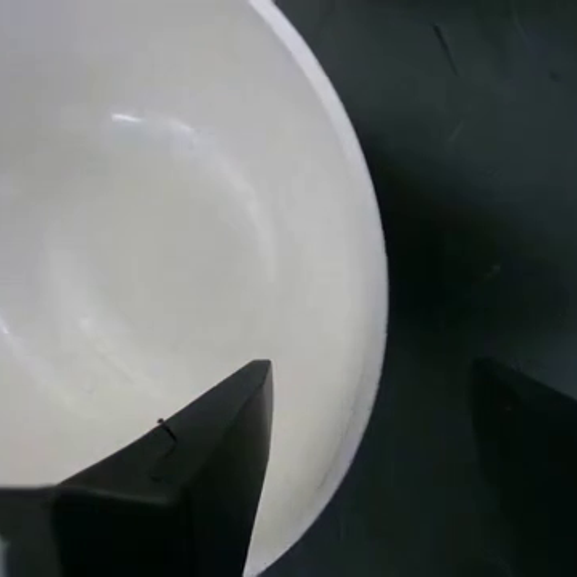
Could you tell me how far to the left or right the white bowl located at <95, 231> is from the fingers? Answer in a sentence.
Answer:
The horizontal offset in the image from the tool tip to the white bowl located at <95, 231> is 0.086 m to the left.
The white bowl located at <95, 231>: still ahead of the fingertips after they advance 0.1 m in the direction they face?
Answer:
No.
